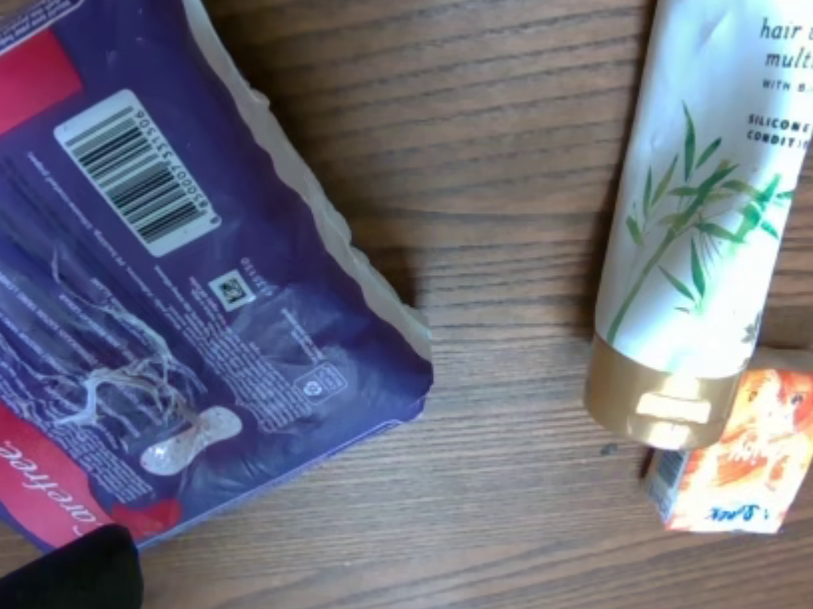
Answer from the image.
- Looking at this shot, is the small orange packet on the left side of the fingertips?
- No
- Hey, the gripper's getting a bit close to the barcode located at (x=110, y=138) — which way should it scoot sideways to line up?
- Left
- Would carrying the small orange packet to the barcode move it farther from the camera or closer to the camera?
- Closer
